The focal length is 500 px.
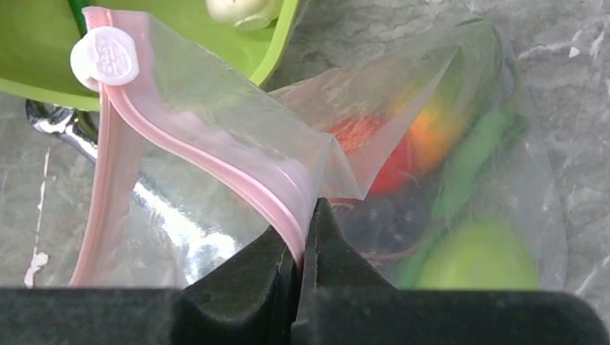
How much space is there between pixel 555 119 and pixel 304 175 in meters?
0.288

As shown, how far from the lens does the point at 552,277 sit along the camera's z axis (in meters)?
0.349

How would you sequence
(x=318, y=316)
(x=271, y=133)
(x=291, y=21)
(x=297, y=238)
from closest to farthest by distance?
(x=318, y=316) < (x=297, y=238) < (x=271, y=133) < (x=291, y=21)

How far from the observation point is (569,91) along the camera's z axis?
357mm

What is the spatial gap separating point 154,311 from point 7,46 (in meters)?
0.440

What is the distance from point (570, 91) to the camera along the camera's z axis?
1.170 feet

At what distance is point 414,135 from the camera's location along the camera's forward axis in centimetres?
34.2

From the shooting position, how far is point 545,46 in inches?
14.20

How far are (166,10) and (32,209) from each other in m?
0.189

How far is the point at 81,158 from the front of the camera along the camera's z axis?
39.9 cm

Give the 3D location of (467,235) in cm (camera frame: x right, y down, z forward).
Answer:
(11.3, 4.4, 34.4)

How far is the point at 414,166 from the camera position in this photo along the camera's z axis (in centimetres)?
34.1

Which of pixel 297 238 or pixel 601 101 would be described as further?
pixel 601 101

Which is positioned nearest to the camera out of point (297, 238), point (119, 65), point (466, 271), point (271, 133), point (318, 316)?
point (318, 316)

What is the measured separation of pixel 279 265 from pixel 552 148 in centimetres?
32.5

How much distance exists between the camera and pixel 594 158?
1.155 feet

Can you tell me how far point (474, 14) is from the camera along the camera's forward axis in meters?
0.368

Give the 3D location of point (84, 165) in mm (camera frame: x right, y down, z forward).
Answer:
(-173, -6, 398)

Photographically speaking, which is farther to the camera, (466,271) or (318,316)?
(466,271)

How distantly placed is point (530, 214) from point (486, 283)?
6.0 cm

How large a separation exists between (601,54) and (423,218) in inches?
7.26

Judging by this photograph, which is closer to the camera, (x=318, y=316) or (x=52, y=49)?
(x=318, y=316)

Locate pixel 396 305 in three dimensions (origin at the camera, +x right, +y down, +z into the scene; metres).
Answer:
(0.006, 0.009, 0.033)
